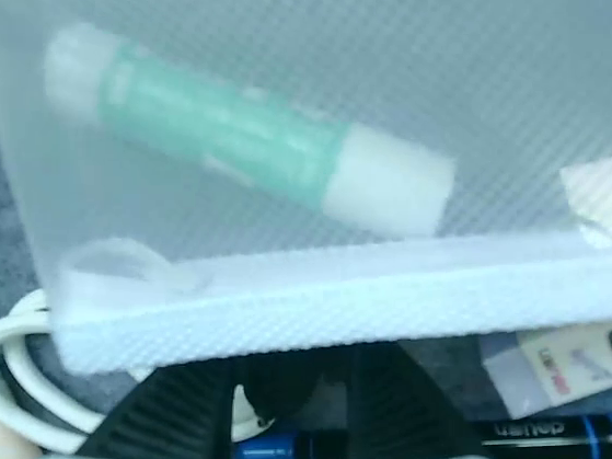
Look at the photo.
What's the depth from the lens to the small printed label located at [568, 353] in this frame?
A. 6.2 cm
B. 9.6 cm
B. 9.6 cm

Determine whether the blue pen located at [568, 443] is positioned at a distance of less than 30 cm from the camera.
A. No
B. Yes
B. Yes

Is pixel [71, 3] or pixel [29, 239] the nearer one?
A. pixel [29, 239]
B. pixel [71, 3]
B. pixel [71, 3]

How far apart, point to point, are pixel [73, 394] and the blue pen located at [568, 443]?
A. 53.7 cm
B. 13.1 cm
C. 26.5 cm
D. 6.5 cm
B. 13.1 cm

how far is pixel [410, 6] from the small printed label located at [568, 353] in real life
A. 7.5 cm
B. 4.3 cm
A. 7.5 cm

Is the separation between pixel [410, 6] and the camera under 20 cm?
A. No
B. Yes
B. Yes

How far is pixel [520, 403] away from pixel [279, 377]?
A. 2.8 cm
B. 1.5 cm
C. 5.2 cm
C. 5.2 cm

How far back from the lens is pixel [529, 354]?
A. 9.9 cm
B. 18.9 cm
A. 9.9 cm

